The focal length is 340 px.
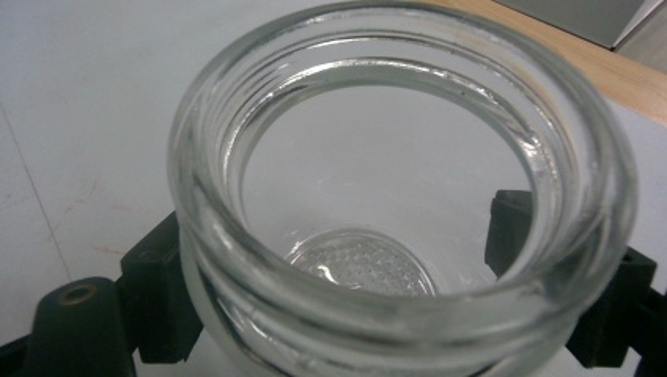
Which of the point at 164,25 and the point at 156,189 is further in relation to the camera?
the point at 164,25

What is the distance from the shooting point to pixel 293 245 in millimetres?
161

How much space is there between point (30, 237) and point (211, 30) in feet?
0.60

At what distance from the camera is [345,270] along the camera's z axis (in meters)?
0.15

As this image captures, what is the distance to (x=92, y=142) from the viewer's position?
19.4 centimetres

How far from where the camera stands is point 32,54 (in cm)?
24.1

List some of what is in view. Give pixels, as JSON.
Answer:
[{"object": "clear glass jar", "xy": [394, 195]}]

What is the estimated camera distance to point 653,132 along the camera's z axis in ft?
0.67

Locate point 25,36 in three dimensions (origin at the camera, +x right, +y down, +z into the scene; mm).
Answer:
(-229, -113, 254)

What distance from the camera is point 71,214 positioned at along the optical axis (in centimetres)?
16.6

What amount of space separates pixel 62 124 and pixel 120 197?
74 mm

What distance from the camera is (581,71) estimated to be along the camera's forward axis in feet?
0.85

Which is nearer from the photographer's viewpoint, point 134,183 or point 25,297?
point 25,297

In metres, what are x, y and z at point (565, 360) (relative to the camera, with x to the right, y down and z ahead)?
(0.079, 0.059, 0.115)

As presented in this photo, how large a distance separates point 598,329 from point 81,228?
197 millimetres

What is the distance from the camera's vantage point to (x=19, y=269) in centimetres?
14.9

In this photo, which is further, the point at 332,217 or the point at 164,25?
the point at 164,25

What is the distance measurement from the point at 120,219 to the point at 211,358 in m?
0.09
